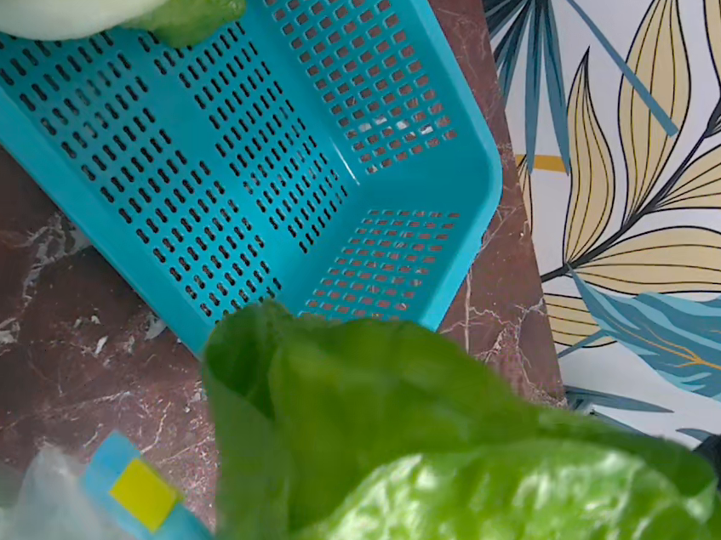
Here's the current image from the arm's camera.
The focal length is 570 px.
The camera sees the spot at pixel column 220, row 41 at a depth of 15.4 inches.
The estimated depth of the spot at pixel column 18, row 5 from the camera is 9.6 inches.
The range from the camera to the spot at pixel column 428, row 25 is 15.4 inches.
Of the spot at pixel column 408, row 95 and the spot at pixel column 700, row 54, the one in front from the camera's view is the spot at pixel column 408, row 95.
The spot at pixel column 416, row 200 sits 17.8 inches from the camera.
